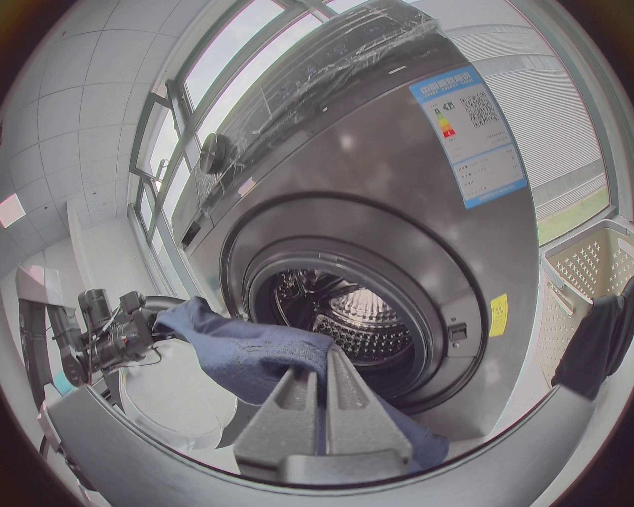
From the viewpoint of this photo, the spot at pixel (x=217, y=148) is 18.5 centimeters away.
The distance separating the spot at pixel (x=273, y=239) and the spot at pixel (x=215, y=203) is roughly 11.2 centimeters.
From the viewpoint of this photo, the spot at pixel (x=286, y=135) is 14.9 centimeters away.
The camera sees the spot at pixel (x=215, y=203) at a depth of 23.2 centimeters.
The depth of the spot at pixel (x=209, y=290) is 37.2 centimeters.
The depth at the spot at pixel (x=463, y=165) is 10.0 centimeters.
